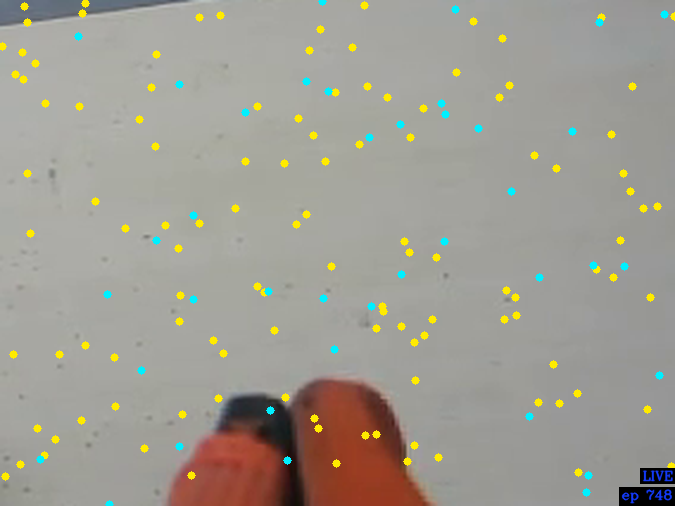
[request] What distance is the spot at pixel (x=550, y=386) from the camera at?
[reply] 15.5 in
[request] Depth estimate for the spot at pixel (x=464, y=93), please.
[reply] 22.1 in
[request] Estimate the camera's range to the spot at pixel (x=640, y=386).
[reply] 15.4 in
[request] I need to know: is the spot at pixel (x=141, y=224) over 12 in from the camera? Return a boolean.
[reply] true
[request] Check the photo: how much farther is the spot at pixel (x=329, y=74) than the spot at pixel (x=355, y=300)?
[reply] 5.9 in
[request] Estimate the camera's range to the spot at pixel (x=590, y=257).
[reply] 17.7 in
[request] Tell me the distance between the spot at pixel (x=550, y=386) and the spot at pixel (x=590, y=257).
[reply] 2.9 in
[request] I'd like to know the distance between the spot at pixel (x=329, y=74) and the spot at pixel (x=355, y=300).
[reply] 7.3 in
